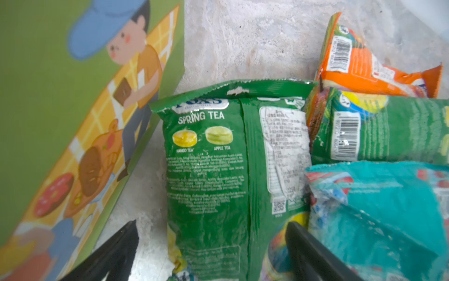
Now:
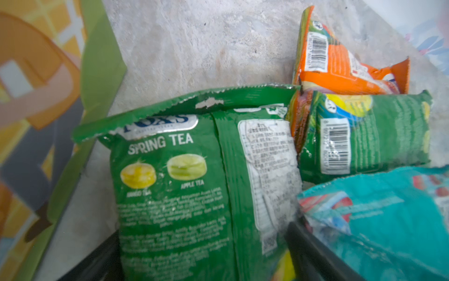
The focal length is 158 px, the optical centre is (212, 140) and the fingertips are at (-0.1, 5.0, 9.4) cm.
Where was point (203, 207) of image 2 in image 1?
[228, 165]
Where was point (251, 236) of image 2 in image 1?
[263, 194]
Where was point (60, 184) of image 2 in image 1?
[137, 148]
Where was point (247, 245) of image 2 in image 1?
[259, 201]
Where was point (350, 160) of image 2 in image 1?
[358, 149]
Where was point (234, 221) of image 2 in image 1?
[250, 180]
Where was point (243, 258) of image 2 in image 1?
[255, 209]
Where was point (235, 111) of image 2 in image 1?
[258, 99]
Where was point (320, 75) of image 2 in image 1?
[341, 74]
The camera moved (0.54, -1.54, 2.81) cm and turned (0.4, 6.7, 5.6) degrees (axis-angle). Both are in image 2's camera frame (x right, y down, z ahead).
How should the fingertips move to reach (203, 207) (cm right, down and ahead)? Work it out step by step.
In image 1: (228, 165)
Lens distortion: small
With the camera's turn undone = (228, 165) rotated by (-0.4, -6.7, -5.6) degrees = (212, 165)
Parallax in y = 165 - 207 = -42 px
Pixels from centre = 165 - 140 = 25 px
Depth = (focal length · move down - pixels from centre · move ahead) / parallax = (158 · (-1.54) - 25 · 2.81) / (-42) = (-243.32 - 70.25) / (-42) = -313.57 / (-42) = 7.5 cm
Right of the camera ≈ -0.4 cm
Down from the camera ≈ 3.0 cm
From the fingertips = (right, down, depth) - fingertips = (-0.4, 3.0, 7.5) - (-0.1, 5.0, 9.4) = (-0.3, -2.0, -1.9) cm
If I closed now, would that point be between the fingertips? no
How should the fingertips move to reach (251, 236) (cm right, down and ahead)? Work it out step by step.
In image 1: (263, 194)
Lens distortion: small
With the camera's turn undone = (263, 194) rotated by (-0.4, -6.7, -5.6) degrees = (248, 189)
Parallax in y = 189 - 236 = -47 px
Pixels from centre = 189 - 140 = 49 px
Depth = (focal length · move down - pixels from centre · move ahead) / parallax = (158 · (-1.54) - 49 · 2.81) / (-47) = (-243.32 - 137.69) / (-47) = -381.01 / (-47) = 8.1 cm
Right of the camera ≈ 2.0 cm
Down from the camera ≈ 4.6 cm
From the fingertips = (right, down, depth) - fingertips = (2.0, 4.6, 8.1) - (-0.1, 5.0, 9.4) = (2.1, -0.4, -1.3) cm
If I closed now, would that point be between the fingertips? maybe
